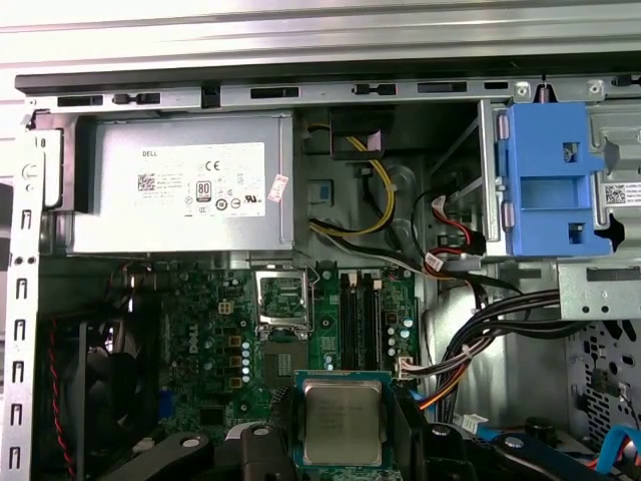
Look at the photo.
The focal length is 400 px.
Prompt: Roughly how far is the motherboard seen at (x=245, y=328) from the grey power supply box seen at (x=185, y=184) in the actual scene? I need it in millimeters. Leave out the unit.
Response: 173

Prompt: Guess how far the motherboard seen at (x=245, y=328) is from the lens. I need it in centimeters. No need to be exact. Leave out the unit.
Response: 36

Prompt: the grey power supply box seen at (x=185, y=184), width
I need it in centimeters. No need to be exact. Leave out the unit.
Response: 8

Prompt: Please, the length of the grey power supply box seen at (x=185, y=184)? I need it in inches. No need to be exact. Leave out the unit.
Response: 4

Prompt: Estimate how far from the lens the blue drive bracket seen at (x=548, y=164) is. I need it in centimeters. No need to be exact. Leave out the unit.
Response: 21

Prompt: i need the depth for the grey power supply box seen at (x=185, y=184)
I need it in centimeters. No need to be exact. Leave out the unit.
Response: 23

